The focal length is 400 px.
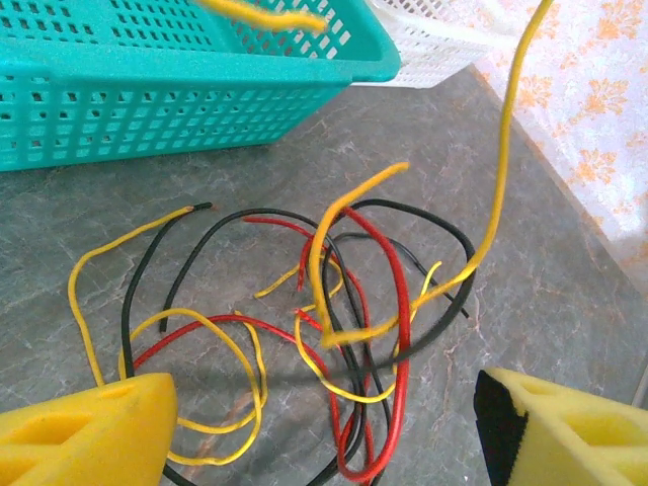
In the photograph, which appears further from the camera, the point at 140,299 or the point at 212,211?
the point at 212,211

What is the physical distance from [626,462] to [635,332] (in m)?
0.53

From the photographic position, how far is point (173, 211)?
241 millimetres

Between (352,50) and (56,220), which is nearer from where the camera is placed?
(56,220)

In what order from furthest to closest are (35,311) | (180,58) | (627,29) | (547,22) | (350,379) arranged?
(547,22)
(627,29)
(350,379)
(35,311)
(180,58)

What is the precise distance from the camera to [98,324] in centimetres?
19.2

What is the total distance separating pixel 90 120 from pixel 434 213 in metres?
0.29

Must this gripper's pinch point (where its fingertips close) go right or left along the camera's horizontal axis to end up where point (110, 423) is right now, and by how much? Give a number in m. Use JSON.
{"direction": "left", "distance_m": 0.037}

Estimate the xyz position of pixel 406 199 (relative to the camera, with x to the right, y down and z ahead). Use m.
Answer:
(0.080, -0.040, 0.363)

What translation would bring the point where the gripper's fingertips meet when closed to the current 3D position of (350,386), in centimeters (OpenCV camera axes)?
(1.8, 5.2, 15.0)

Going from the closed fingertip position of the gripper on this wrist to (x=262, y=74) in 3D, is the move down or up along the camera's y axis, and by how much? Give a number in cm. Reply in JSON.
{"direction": "up", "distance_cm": 11.0}

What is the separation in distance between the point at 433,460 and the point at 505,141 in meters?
0.41

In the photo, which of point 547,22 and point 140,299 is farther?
point 547,22

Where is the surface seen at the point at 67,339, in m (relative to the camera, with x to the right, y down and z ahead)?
(-0.116, 0.044, 0.182)

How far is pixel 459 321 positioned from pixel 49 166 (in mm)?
300

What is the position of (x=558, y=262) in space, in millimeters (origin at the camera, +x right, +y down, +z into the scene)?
(273, 21, 451)

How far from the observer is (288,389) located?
22.3cm

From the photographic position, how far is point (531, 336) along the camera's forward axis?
35.8cm

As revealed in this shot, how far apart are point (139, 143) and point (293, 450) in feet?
0.61

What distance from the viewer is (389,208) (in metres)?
0.35

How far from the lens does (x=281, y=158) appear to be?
309mm

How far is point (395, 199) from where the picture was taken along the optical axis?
0.35 meters

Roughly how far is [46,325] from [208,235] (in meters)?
0.09

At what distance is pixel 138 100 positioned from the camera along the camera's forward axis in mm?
178

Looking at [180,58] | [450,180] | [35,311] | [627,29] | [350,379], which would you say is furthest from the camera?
[627,29]

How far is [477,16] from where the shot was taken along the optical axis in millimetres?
451

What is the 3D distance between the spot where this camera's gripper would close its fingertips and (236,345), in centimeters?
12.6
